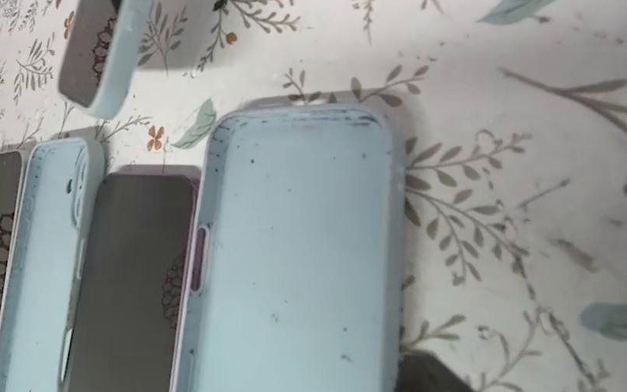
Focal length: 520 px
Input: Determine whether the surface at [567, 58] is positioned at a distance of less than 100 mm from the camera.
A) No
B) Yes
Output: A
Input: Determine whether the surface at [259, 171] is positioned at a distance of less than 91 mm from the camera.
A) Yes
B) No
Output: B
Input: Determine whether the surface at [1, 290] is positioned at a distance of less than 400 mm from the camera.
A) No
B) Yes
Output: B
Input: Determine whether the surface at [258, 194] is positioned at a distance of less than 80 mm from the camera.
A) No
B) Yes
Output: A
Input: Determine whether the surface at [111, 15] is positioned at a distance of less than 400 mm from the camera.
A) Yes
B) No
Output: A
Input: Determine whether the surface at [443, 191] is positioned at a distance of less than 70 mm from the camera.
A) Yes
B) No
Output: B
